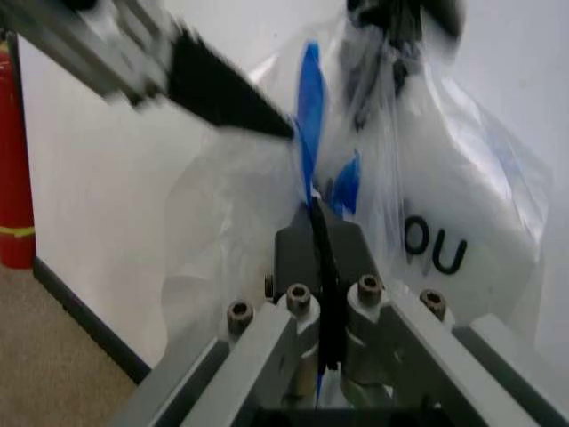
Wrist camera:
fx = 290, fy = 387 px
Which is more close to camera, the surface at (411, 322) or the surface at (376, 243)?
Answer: surface at (411, 322)
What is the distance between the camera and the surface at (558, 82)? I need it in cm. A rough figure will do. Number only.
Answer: 24
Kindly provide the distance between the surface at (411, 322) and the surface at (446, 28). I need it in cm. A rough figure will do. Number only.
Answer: 27
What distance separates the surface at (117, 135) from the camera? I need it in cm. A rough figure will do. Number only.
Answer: 53
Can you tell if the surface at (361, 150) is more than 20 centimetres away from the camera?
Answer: yes
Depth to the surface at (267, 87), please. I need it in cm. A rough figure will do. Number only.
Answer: 30
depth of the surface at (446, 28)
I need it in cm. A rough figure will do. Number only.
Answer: 26
